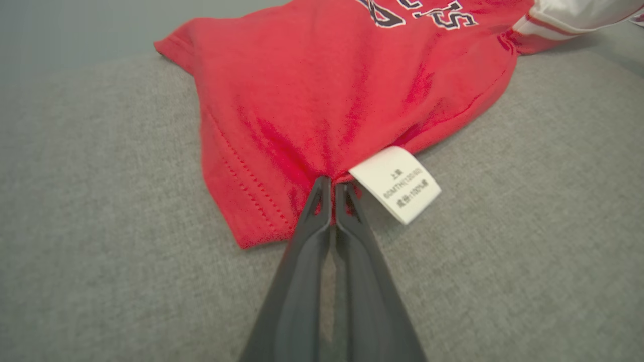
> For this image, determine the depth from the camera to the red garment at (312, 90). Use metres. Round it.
Roughly 0.12 m.
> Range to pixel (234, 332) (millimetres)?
Around 73 mm.
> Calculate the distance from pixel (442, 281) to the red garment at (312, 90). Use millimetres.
Estimated: 102 mm.
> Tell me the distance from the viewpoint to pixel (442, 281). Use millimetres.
It's roughly 85 mm from the lens.
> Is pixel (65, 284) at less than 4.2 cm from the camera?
no
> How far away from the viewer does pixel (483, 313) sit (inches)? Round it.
I'd estimate 3 in.
